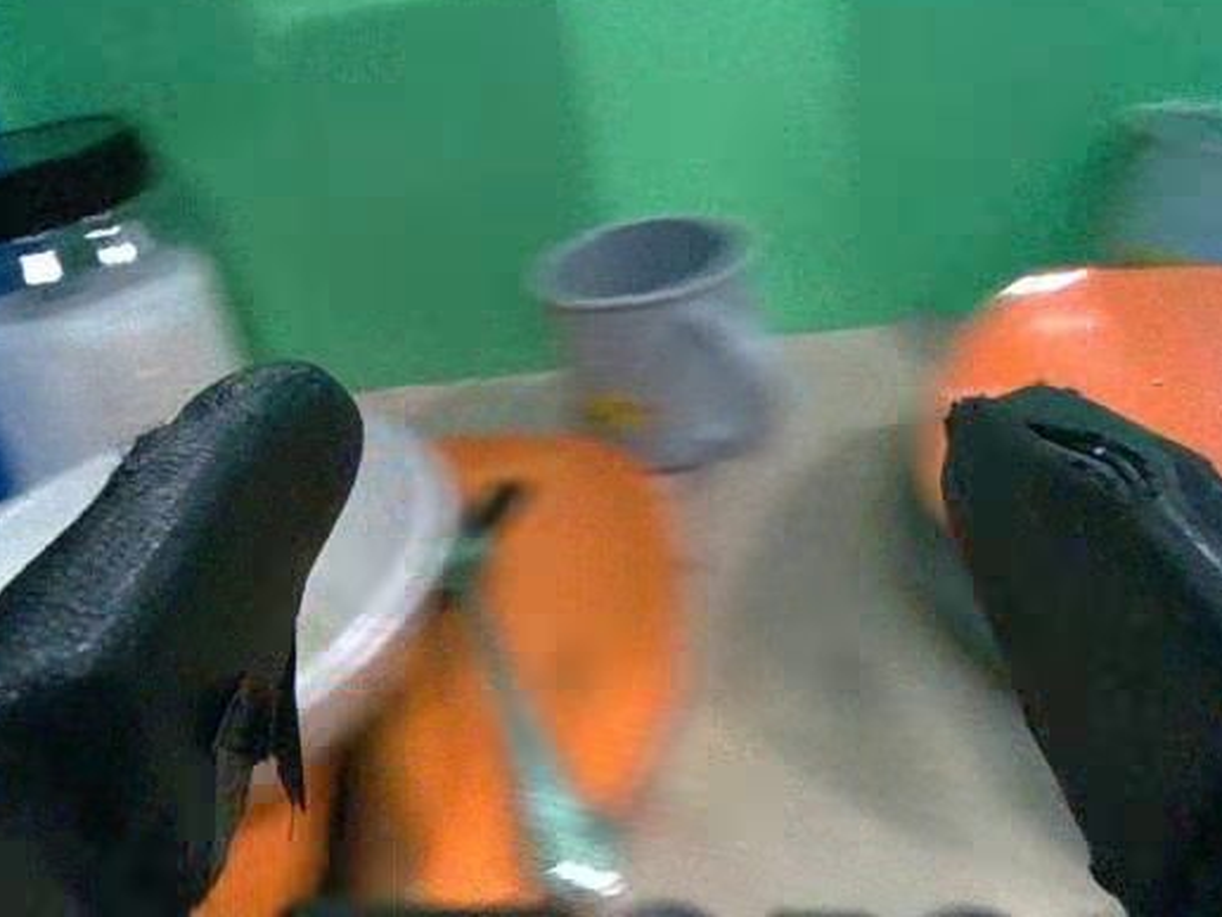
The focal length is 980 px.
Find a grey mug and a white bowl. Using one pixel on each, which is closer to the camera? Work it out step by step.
Grey mug: pixel (647, 299), depth ~ 34.0 cm
White bowl: pixel (349, 650), depth ~ 22.6 cm
Comparison: 22.6 < 34.0
Answer: white bowl
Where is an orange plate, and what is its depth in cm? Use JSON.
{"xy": [1090, 325], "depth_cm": 33.1}
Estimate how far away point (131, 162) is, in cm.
40.4
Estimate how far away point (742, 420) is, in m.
0.367
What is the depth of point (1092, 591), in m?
0.076
